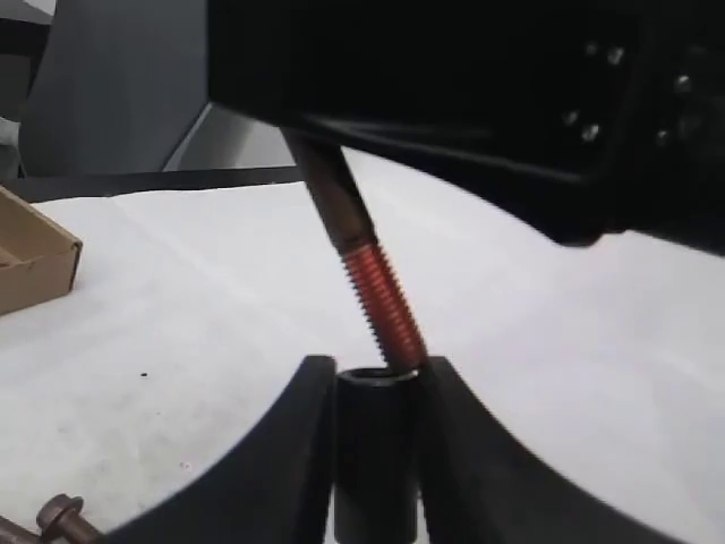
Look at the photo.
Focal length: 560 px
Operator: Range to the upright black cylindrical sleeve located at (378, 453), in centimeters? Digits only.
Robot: 10.2
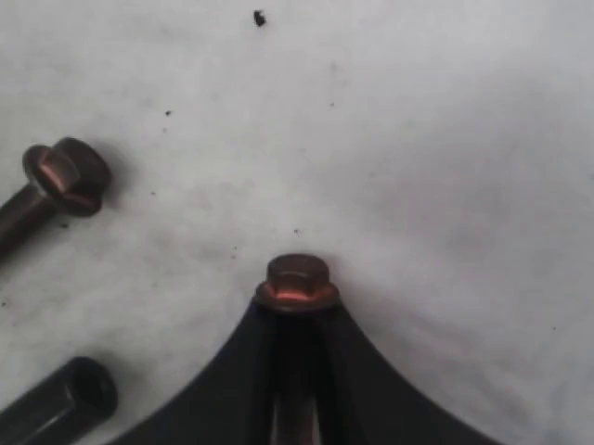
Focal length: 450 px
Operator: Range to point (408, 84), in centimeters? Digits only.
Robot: 11.8
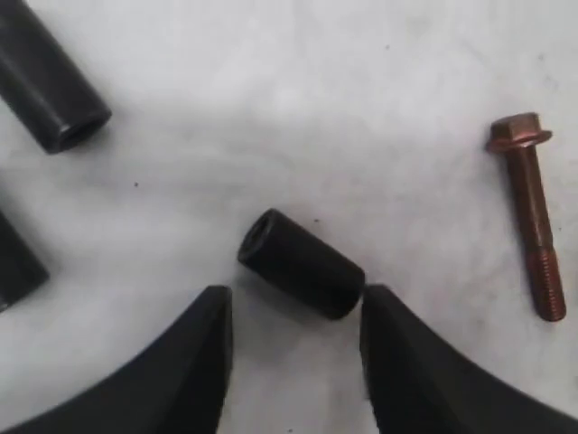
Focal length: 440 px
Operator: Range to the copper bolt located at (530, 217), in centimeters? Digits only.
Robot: 15.2
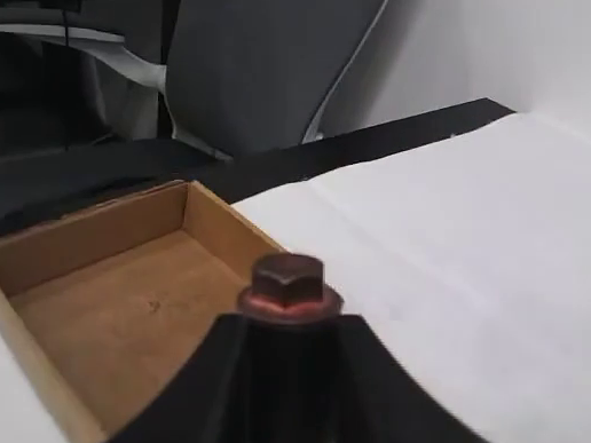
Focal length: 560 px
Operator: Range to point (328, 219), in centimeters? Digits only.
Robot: 46.6
